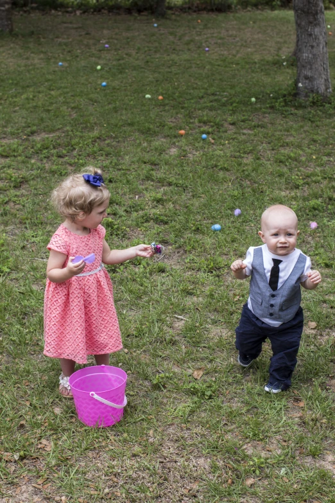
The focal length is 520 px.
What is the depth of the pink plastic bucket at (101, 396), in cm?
264.5
